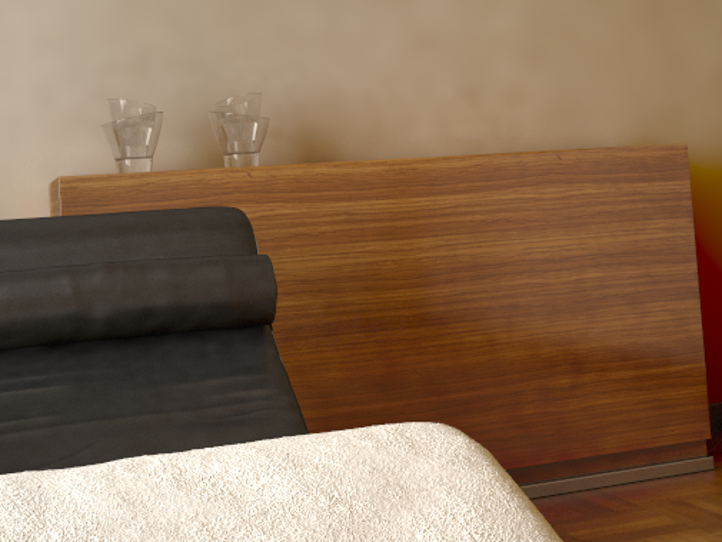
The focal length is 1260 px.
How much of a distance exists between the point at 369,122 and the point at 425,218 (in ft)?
1.72

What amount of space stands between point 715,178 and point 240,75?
156 centimetres

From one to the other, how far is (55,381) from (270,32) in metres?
1.59

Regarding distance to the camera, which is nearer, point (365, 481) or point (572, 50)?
point (365, 481)

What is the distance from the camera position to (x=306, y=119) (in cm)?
358

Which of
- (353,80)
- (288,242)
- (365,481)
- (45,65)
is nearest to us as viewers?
(365,481)

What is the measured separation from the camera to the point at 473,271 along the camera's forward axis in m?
3.26

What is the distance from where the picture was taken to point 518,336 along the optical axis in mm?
3304

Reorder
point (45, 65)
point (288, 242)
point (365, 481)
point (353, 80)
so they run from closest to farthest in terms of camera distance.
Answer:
point (365, 481) < point (288, 242) < point (45, 65) < point (353, 80)

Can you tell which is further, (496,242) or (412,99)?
(412,99)

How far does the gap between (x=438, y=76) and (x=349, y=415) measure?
109 centimetres

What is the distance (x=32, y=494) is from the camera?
1320 millimetres

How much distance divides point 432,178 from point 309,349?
530 mm

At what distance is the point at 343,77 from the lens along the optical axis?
361cm

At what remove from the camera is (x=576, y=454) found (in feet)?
11.0

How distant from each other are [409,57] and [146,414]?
179cm

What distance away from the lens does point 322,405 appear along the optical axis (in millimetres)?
3160

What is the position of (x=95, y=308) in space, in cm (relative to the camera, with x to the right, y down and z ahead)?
(-46, 6, 225)

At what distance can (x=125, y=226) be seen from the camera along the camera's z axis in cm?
247

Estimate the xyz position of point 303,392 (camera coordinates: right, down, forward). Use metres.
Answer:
(-0.14, 0.29, 3.15)

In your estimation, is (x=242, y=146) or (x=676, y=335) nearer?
(x=242, y=146)

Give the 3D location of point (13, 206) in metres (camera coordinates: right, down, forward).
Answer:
(-0.90, -0.17, 3.37)

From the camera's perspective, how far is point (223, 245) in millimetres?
2475
